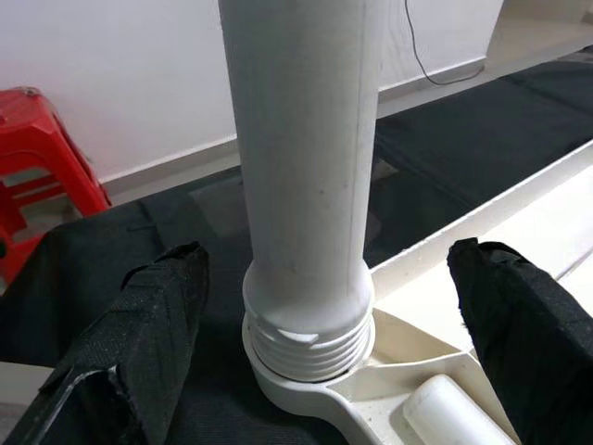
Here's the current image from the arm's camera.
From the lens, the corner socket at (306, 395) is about 6 inches away.
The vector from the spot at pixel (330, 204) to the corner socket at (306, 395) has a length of 4 inches.
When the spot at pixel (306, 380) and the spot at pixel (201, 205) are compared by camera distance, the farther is the spot at pixel (201, 205).
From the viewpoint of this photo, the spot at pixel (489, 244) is 4 inches away.
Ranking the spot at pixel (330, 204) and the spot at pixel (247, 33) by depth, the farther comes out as the spot at pixel (330, 204).
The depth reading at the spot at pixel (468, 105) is 16 inches.
